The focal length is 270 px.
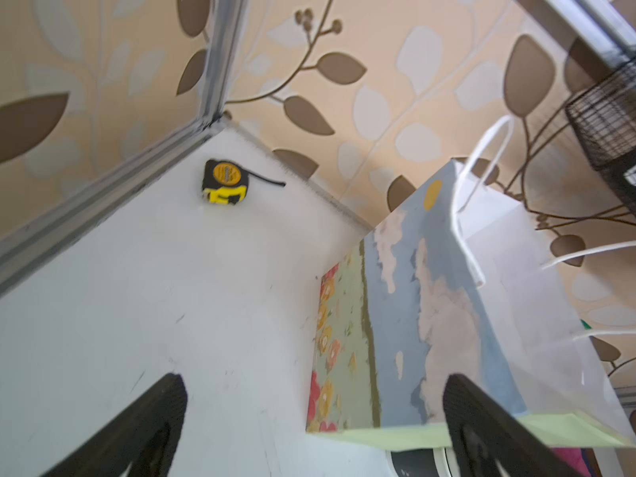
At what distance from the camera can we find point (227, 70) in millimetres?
504

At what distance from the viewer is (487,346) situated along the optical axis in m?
0.15

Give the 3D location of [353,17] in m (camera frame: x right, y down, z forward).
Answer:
(0.054, -0.317, 0.408)

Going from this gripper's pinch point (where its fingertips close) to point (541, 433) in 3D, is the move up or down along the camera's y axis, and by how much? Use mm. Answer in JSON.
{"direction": "down", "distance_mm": 76}

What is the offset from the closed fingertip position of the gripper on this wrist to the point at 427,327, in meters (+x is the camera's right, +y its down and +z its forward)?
(0.086, 0.016, 0.115)

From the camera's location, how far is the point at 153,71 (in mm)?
374

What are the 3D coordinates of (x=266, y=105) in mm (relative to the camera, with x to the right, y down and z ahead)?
(-102, -248, 528)

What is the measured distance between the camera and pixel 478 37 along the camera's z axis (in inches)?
14.81

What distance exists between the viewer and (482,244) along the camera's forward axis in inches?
12.81

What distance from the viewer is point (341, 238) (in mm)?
526

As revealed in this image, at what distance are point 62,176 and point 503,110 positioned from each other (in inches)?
24.82

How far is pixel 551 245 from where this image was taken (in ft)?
1.70

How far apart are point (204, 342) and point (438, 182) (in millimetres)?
313

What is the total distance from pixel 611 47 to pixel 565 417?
418 millimetres

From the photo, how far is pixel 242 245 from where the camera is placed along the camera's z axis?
1.344 feet

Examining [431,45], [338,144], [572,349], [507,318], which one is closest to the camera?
[572,349]

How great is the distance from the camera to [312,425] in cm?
31.2

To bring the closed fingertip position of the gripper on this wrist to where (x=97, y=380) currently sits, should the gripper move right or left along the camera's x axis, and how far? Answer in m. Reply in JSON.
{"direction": "left", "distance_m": 0.215}

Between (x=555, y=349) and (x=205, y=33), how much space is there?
23.43 inches

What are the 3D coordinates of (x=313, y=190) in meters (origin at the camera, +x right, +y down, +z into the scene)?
(-0.010, -0.094, 0.559)

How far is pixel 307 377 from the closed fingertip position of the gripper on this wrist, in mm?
291

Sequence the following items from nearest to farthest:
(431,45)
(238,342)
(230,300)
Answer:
(238,342), (230,300), (431,45)

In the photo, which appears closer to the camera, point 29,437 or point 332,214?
point 29,437

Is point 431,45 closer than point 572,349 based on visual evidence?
No

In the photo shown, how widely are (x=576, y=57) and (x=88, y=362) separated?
2.216 feet

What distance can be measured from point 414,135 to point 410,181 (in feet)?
0.28

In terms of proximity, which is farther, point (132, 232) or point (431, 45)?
point (431, 45)
